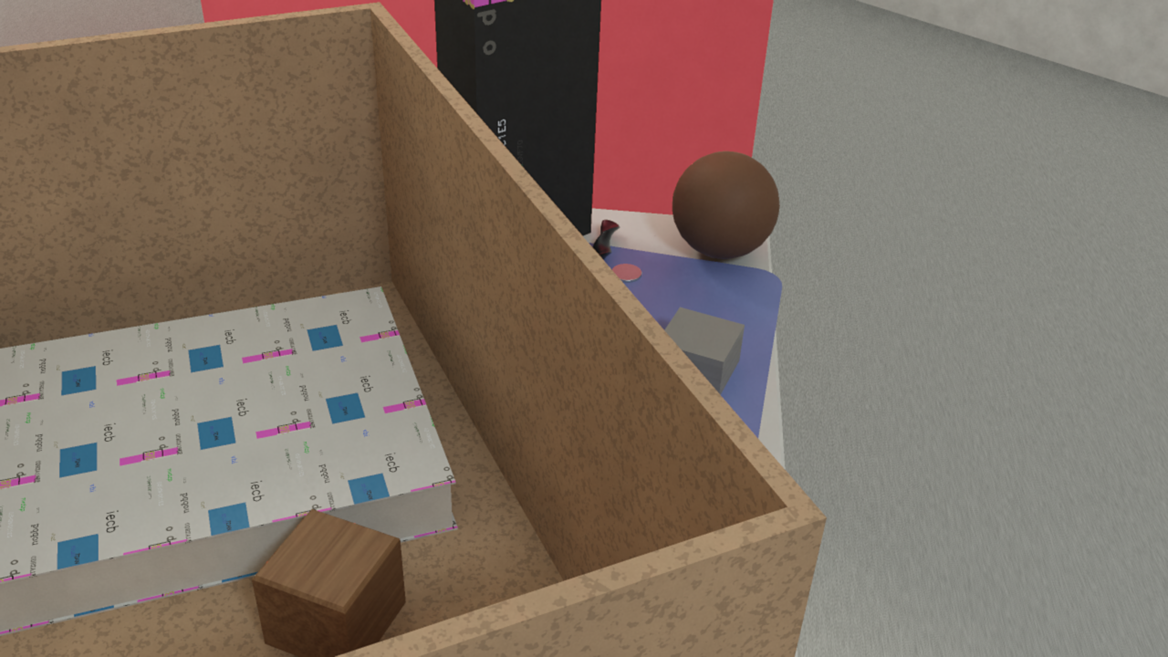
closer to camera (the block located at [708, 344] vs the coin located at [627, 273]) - the block
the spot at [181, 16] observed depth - 2813 mm
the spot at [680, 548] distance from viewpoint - 273 mm
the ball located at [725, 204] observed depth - 658 mm
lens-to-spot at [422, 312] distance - 609 mm
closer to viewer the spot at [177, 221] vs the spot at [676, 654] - the spot at [676, 654]
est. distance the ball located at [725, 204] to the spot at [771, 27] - 2384 mm
